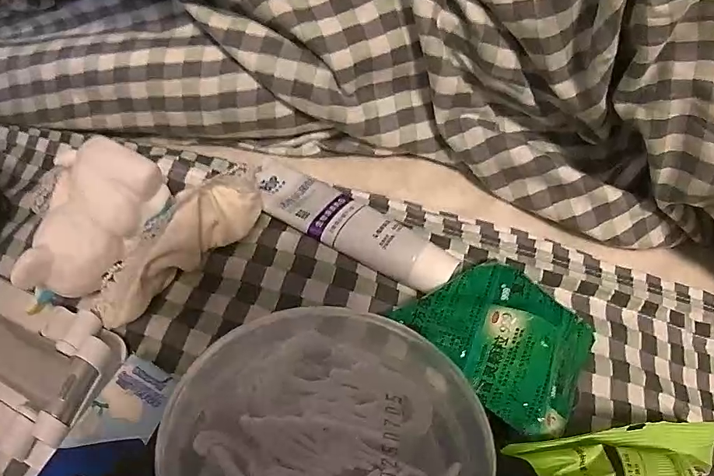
In the camera's view, which way would the snack packet at pixel [516, 344] need to slide to line up with the white tube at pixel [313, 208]: left or right? left
Panning which way, left or right, would carry the snack packet at pixel [516, 344] out of view before it ever reaches the centre? left
